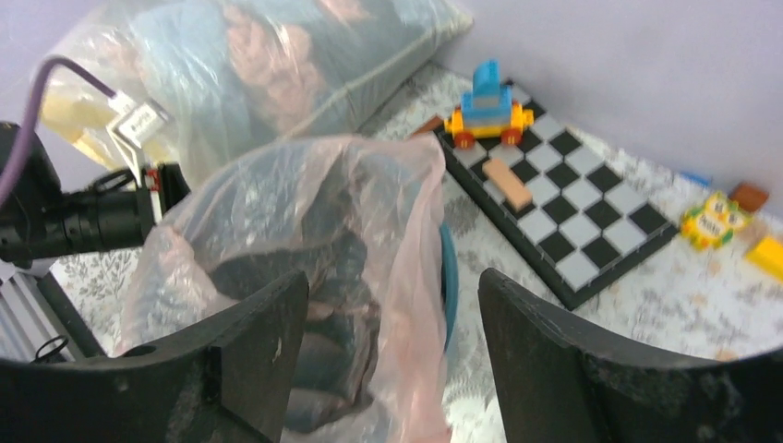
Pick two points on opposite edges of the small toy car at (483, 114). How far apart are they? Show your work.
True size ≈ 9.4 cm
Endpoints: (453, 137), (511, 95)
Size in pixels = √((511 − 453)² + (137 − 95)²) = 72 px
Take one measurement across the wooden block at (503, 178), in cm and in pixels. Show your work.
True size ≈ 7.8 cm
Endpoints: (489, 161), (526, 205)
Size in pixels = √((526 − 489)² + (205 − 161)²) = 57 px
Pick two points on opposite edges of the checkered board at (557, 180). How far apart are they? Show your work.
True size ≈ 16.3 cm
Endpoints: (500, 230), (592, 150)
Size in pixels = √((592 − 500)² + (230 − 150)²) = 122 px
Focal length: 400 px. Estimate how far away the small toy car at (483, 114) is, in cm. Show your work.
Distance = focal length × true size ÷ size in pixels = 400 × 9.4 ÷ 72 = 52.2 cm
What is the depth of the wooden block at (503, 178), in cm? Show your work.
Distance = focal length × true size ÷ size in pixels = 400 × 7.8 ÷ 57 = 54.7 cm
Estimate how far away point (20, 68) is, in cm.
58.0
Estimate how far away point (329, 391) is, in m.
0.395
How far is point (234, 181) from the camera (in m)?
0.329
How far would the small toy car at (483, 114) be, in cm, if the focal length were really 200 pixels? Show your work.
Distance = focal length × true size ÷ size in pixels = 200 × 9.4 ÷ 72 = 26.1 cm
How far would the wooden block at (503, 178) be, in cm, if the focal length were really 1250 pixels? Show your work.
Distance = focal length × true size ÷ size in pixels = 1250 × 7.8 ÷ 57 = 171.1 cm
